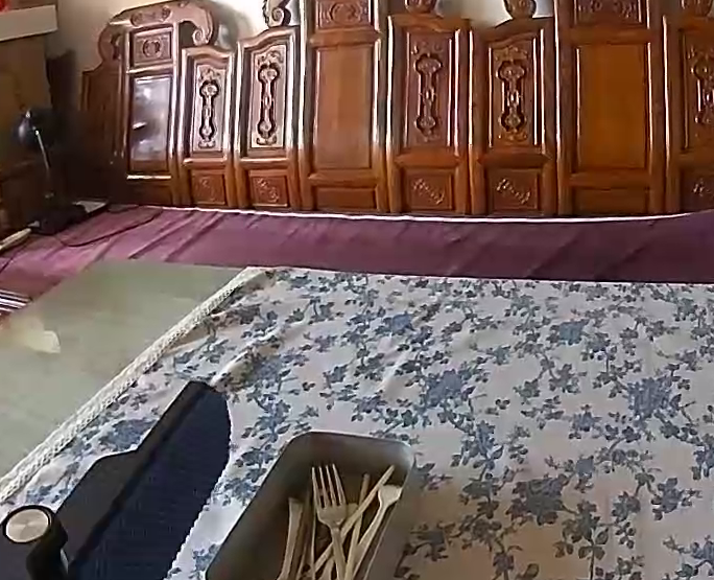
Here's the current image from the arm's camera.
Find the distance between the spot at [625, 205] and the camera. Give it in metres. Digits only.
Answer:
1.446
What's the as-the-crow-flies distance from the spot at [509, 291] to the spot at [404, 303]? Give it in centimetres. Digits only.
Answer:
15.7
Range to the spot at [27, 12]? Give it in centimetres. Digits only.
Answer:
189.6
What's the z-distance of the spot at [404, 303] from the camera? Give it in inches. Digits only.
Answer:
37.0
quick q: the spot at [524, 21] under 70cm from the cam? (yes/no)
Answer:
no
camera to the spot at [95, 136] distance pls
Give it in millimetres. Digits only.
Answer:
2116
